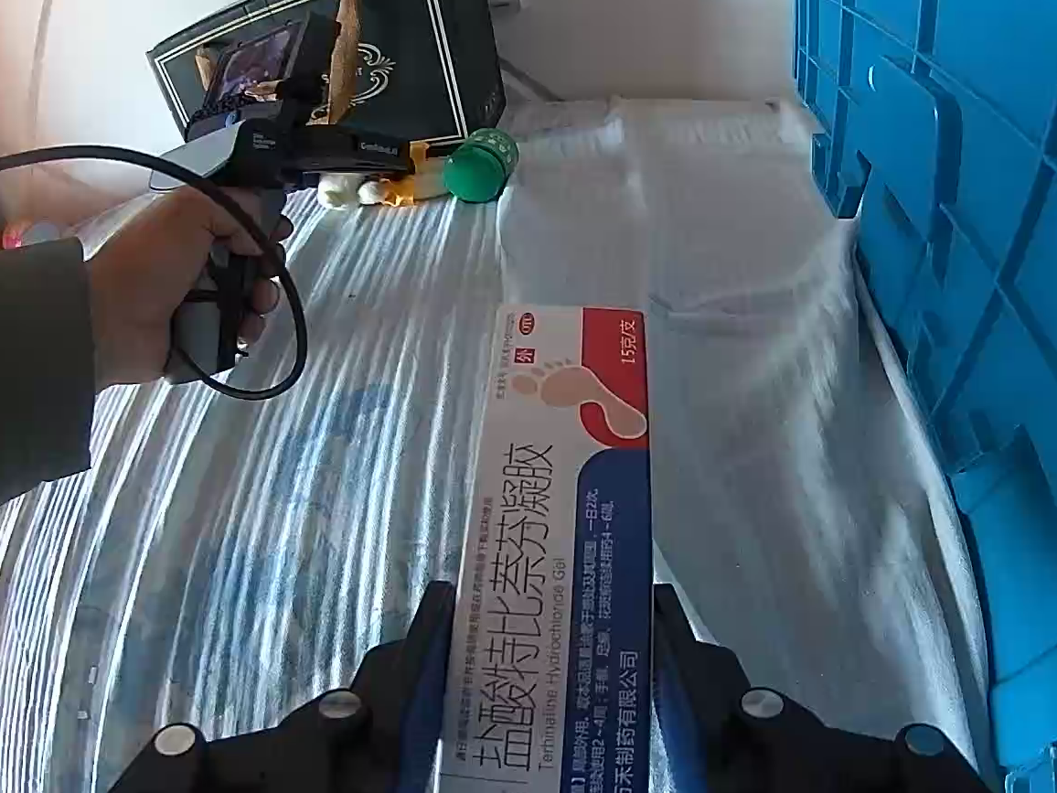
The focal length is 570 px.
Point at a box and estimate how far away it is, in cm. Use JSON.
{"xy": [543, 749], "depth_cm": 9.3}
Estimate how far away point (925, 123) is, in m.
0.101
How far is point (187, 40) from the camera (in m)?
0.295
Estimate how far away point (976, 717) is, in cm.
14.3
